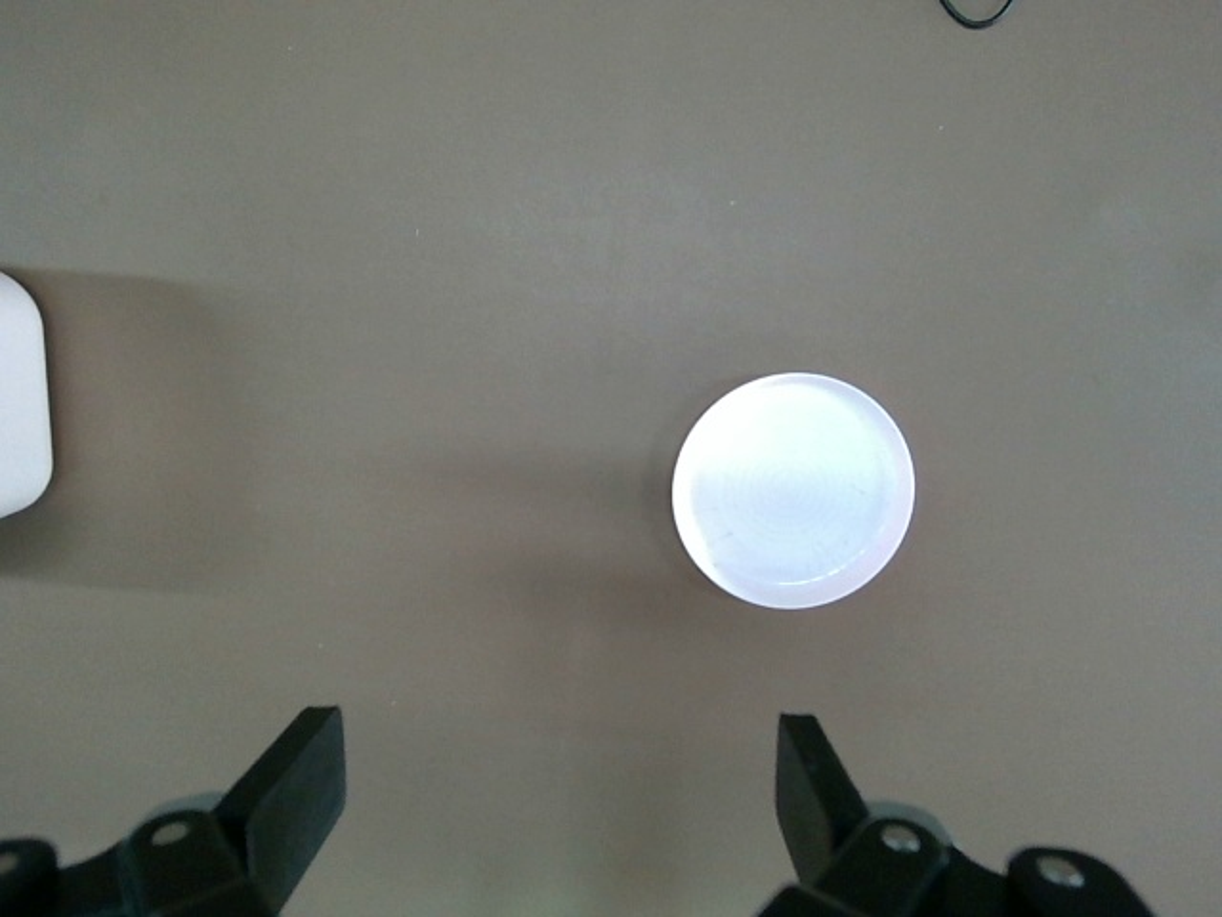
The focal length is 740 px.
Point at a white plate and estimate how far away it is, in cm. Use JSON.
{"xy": [791, 495], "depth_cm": 57.8}
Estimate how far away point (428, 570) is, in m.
0.61
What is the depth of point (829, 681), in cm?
61.1
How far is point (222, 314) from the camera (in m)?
0.58
